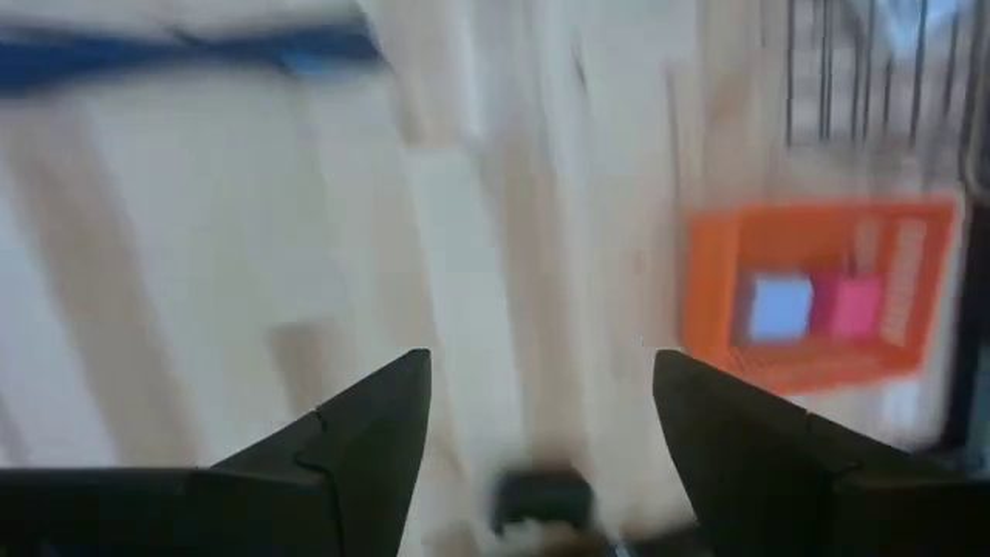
<question>Which side of the fingers is the pink block at (846, 294) on, and how far over, in mm?</question>
<answer>right by 211</answer>
<question>fingertips to the orange basket at (789, 239) under 100 mm? Reply YES or NO.</question>
<answer>NO.</answer>
<question>What's the approach-axis offset to the pink block at (846, 294) from the fingertips, in mm? Leave out the unit.</question>
<answer>195</answer>
